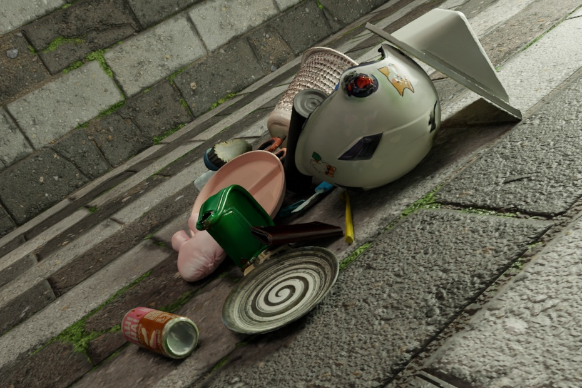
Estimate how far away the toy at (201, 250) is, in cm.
104.4
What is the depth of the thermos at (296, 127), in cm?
106.8
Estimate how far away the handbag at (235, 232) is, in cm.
95.3
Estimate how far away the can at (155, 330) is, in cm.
83.5
